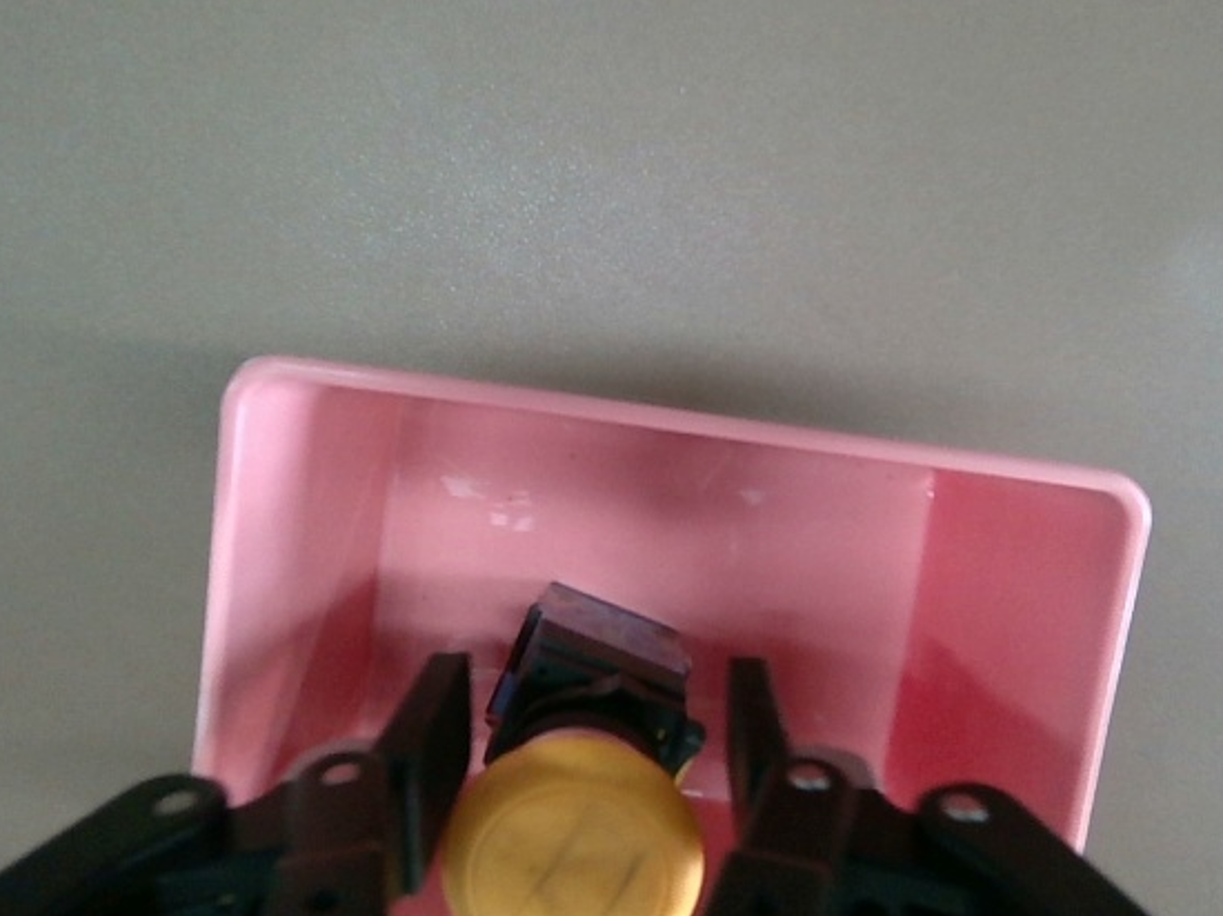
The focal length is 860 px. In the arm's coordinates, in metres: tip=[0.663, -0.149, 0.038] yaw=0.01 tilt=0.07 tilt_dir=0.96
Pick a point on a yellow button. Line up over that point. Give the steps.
Yellow button: pixel (572, 832)
Where the gripper would land: (602, 705)
Offset right in the image ≈ -0.004 m
Offset up in the image ≈ -0.003 m
Image right, in the arm's axes = (cos(yaw), sin(yaw)) = (cos(0.01), sin(0.01)) = (1.000, 0.010)
Image up, in the arm's axes = (-sin(yaw), cos(yaw)) = (-0.010, 1.000)
Move = offset right × image right + offset up × image up = -0.004 × (1.000, 0.010) + (-0.003) × (-0.010, 1.000) = (-0.004, -0.003) m
Target = tip + move = (0.663, -0.149) + (-0.004, -0.003) = (0.659, -0.152) m
Length of the move = √((-0.004)² + (-0.003)²) = 0.005 m
Lined up to begin with (within 0.02 m)? 0.005 < 0.02, so yes
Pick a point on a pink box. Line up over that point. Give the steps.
Pink box: pixel (932, 599)
Where the gripper would land: (602, 705)
Offset right in the image ≈ 0.075 m
Offset up in the image ≈ 0.009 m
Image right, in the arm's axes = (cos(yaw), sin(yaw)) = (cos(0.01), sin(0.01)) = (1.000, 0.010)
Image up, in the arm's axes = (-sin(yaw), cos(yaw)) = (-0.010, 1.000)
Move = offset right × image right + offset up × image up = 0.075 × (1.000, 0.010) + 0.009 × (-0.010, 1.000) = (0.075, 0.010) m
Target = tip + move = (0.663, -0.149) + (0.075, 0.010) = (0.738, -0.139) m
Length of the move = √(0.075² + 0.010²) = 0.076 m
Lined up to begin with (within 0.02 m)? 0.076 ≥ 0.02, so no
